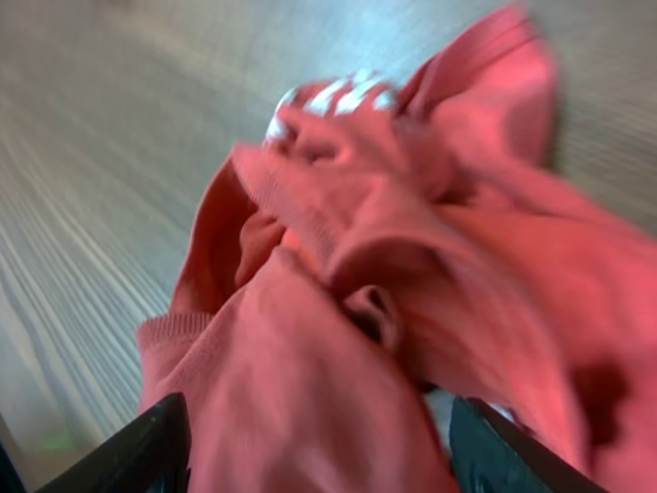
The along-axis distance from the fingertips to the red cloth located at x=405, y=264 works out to 3.9 cm.
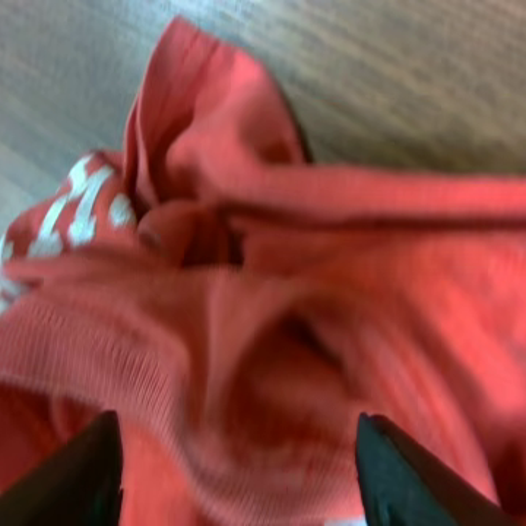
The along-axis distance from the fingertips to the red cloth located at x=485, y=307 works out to 3.3 cm.
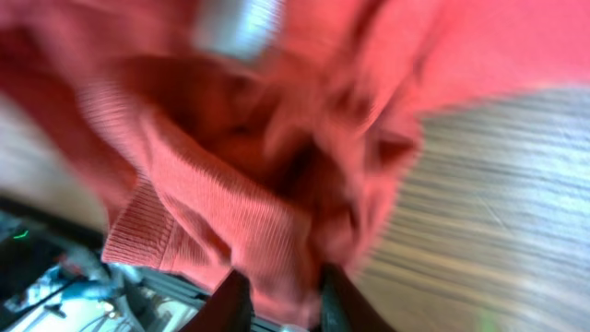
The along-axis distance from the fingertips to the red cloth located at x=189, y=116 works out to 7.0 cm.
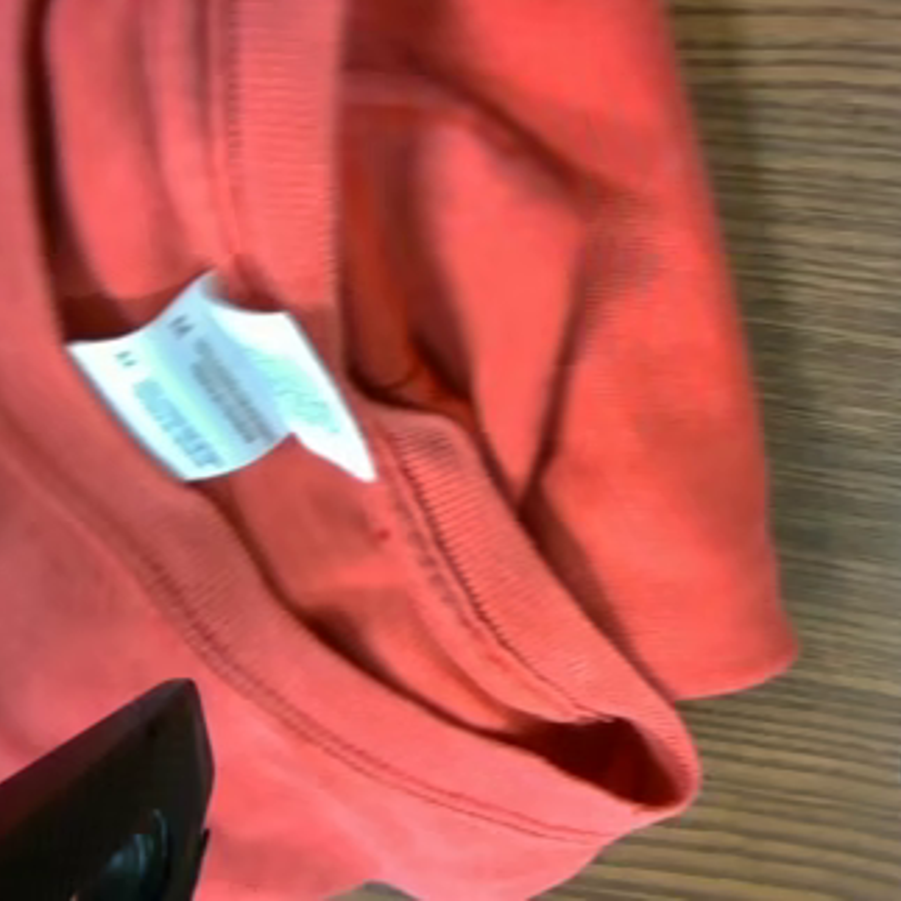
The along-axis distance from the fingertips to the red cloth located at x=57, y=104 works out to 5.4 cm.
